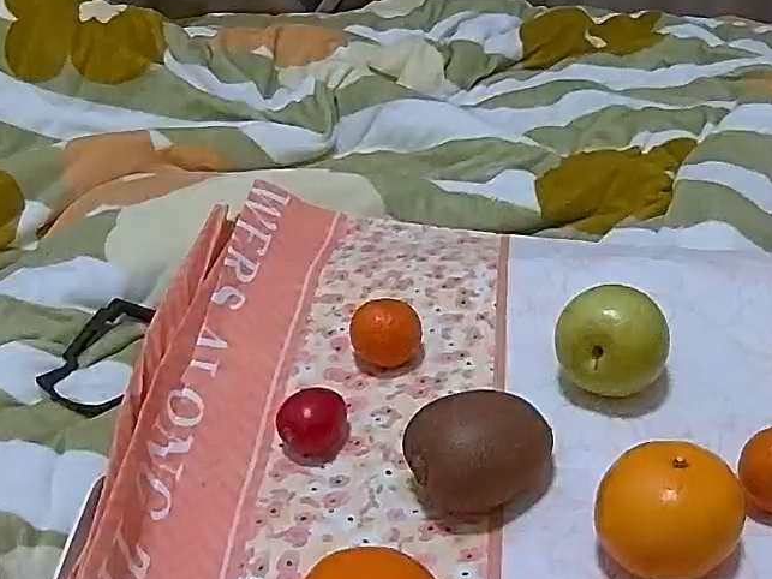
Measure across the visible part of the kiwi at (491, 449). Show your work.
Actual size: about 6.2 cm
Endpoints: (414, 480), (551, 427)
Size in pixels = sqrt((551 - 414)^2 + (480 - 427)^2) = 147 px
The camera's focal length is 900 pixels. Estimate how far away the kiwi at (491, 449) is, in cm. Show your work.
Distance from the camera = focal length * actual size / size in pixels = 900 * 6.2 / 147 = 38.0 cm
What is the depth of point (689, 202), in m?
0.835
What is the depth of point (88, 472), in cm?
65.0
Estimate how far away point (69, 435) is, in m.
0.685
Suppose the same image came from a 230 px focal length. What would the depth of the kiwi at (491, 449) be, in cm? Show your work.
Distance from the camera = focal length * actual size / size in pixels = 230 * 6.2 / 147 = 9.7 cm
